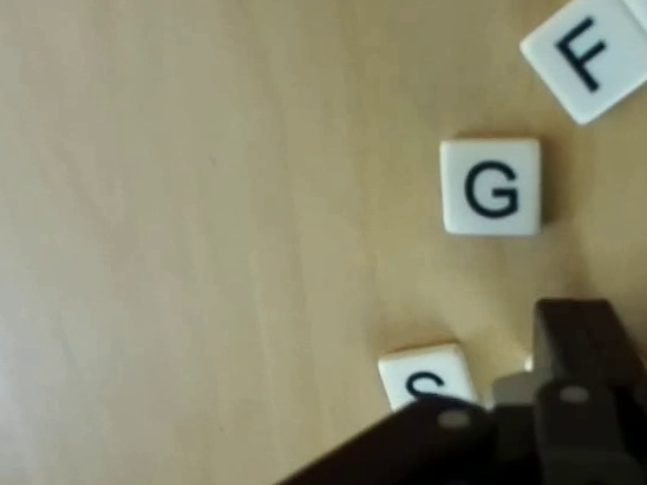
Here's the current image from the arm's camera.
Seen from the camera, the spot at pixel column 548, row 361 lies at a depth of 14.6cm.
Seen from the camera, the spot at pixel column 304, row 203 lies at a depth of 18.1cm.
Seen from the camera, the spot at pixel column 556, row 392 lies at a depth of 12.5cm.
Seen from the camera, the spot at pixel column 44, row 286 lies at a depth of 21.3cm.
